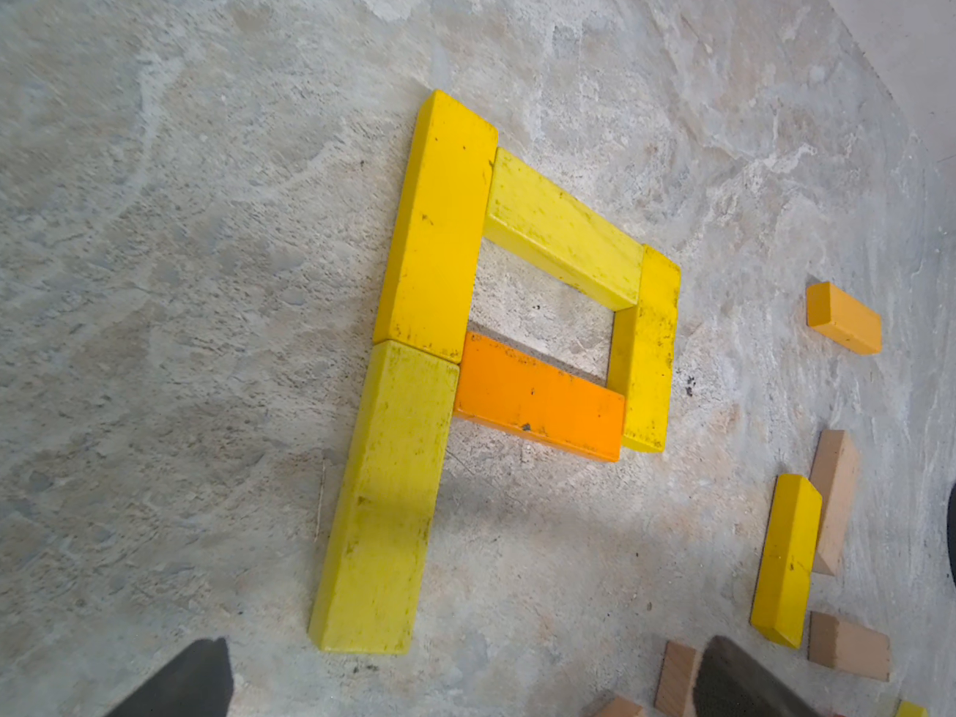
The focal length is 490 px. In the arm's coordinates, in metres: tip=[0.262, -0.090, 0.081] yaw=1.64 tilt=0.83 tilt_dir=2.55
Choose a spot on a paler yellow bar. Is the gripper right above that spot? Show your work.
Paler yellow bar: pixel (372, 578)
Where the gripper would land: (353, 590)
Gap right in the picture ~ 0.006 m
Gap up in the picture ~ 0.002 m
Picture right, in the arm's axes = (cos(yaw), sin(yaw)) = (cos(1.64), sin(1.64)) = (-0.069, 0.998)
Picture up, in the arm's axes = (-sin(yaw), cos(yaw)) = (-0.998, -0.069)
Move = gap right * picture right + gap up * picture up = 0.006 * (-0.069, 0.998) + 0.002 * (-0.998, -0.069) = (-0.002, 0.006) m
Goal = tip + move = (0.262, -0.090) + (-0.002, 0.006) = (0.260, -0.084) m
Distance to move = sqrt((-0.002)**2 + 0.006**2) = 0.006 m
Lined up (within 0.02 m)? 0.006 < 0.02, so yes
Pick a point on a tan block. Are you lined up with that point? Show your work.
Tan block: pixel (836, 468)
Where the gripper would land: (353, 590)
Gap right in the picture ~ 0.325 m
Gap up in the picture ~ 0.027 m
Picture right, in the arm's axes = (cos(yaw), sin(yaw)) = (cos(1.64), sin(1.64)) = (-0.069, 0.998)
Picture up, in the arm's axes = (-sin(yaw), cos(yaw)) = (-0.998, -0.069)
Move = gap right * picture right + gap up * picture up = 0.325 * (-0.069, 0.998) + 0.027 * (-0.998, -0.069) = (-0.049, 0.322) m
Goal = tip + move = (0.262, -0.090) + (-0.049, 0.322) = (0.213, 0.232) m
Distance to move = sqrt((-0.049)**2 + 0.322**2) = 0.326 m
Lined up (within 0.02 m)? 0.326 >= 0.02, so no
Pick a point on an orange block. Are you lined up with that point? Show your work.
Orange block: pixel (518, 395)
Where the gripper would land: (353, 590)
Gap right in the picture ~ 0.061 m
Gap up in the picture ~ 0.056 m
Picture right, in the arm's axes = (cos(yaw), sin(yaw)) = (cos(1.64), sin(1.64)) = (-0.069, 0.998)
Picture up, in the arm's axes = (-sin(yaw), cos(yaw)) = (-0.998, -0.069)
Move = gap right * picture right + gap up * picture up = 0.061 * (-0.069, 0.998) + 0.056 * (-0.998, -0.069) = (-0.060, 0.057) m
Goal = tip + move = (0.262, -0.090) + (-0.060, 0.057) = (0.202, -0.033) m
Distance to move = sqrt((-0.060)**2 + 0.057**2) = 0.083 m
Lined up (within 0.02 m)? 0.083 >= 0.02, so no
